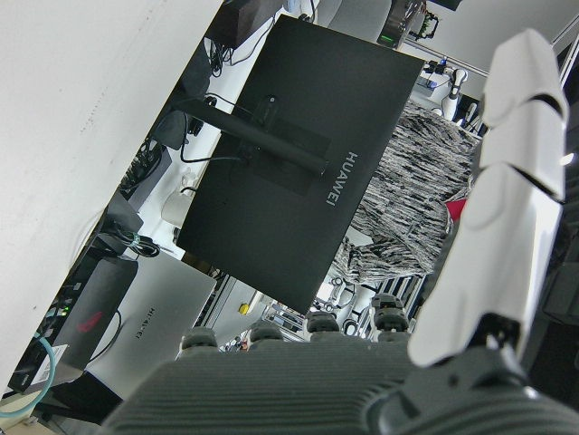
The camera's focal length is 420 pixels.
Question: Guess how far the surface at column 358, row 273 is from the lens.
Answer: 146.5 centimetres

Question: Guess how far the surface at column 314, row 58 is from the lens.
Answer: 83.8 centimetres

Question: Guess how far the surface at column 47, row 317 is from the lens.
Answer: 69.2 centimetres

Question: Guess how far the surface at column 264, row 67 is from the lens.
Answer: 86.2 centimetres

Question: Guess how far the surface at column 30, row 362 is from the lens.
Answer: 69.6 centimetres

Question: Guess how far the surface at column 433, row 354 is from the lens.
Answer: 7.9 centimetres

